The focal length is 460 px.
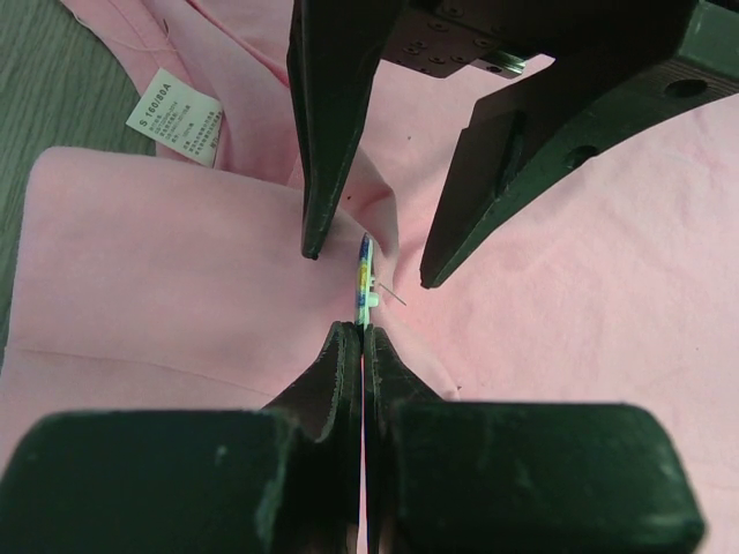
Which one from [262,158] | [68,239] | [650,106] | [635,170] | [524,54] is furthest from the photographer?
[635,170]

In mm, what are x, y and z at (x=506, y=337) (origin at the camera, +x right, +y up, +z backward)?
(79, -34, -264)

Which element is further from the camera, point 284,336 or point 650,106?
point 284,336

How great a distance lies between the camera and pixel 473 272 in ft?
0.856

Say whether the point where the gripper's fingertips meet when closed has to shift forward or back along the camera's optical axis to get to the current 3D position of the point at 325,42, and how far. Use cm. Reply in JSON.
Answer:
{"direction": "back", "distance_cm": 4.6}

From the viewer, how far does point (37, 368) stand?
17.8cm

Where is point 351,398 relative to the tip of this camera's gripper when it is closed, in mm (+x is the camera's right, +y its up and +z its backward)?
(0, -5, 62)

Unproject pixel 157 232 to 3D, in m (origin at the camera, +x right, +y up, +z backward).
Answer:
(-0.094, 0.021, -0.199)

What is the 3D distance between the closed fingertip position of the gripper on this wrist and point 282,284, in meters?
0.081

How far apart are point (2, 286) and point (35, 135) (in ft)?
0.216

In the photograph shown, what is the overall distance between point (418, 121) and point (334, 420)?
0.723ft

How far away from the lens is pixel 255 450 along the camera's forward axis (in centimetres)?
3.2

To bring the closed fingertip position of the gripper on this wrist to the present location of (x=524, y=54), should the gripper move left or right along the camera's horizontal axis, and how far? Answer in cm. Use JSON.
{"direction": "right", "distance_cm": 5.0}

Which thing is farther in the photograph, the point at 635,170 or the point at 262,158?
the point at 635,170

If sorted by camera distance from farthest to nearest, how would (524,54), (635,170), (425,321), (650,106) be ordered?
(635,170) → (425,321) → (524,54) → (650,106)

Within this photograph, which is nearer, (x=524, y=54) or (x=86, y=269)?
(x=524, y=54)

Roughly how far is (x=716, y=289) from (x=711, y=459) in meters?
0.124

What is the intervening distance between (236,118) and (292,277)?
0.271ft

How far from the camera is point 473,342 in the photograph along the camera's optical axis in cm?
25.6

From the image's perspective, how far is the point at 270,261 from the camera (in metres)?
0.218

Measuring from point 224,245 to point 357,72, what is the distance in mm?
124

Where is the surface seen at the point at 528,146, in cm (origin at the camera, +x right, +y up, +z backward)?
(4.6, 3.9, -13.2)

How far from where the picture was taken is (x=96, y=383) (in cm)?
18.5

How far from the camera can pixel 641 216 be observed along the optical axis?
0.317m

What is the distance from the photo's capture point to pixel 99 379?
0.610ft

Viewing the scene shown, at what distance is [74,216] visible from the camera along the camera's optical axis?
185mm

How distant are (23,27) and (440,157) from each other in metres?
0.206
